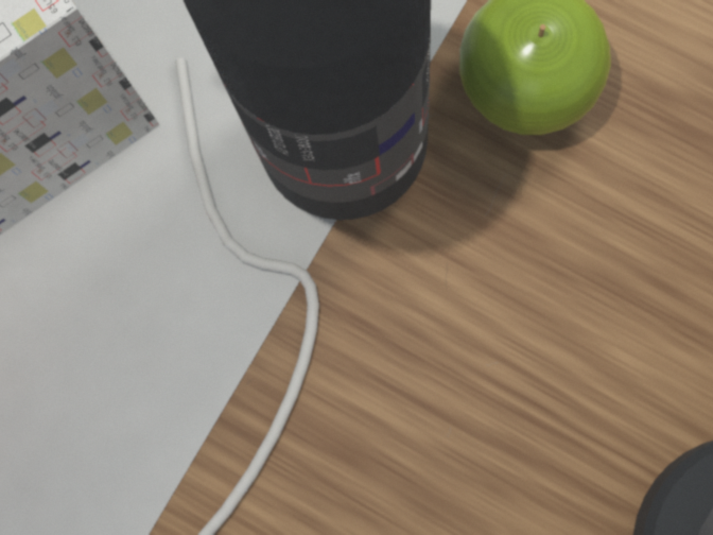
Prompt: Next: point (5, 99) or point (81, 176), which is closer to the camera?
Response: Point (5, 99).

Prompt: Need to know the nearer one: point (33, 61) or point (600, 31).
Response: Point (33, 61).

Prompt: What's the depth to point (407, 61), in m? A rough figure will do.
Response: 0.45 metres.

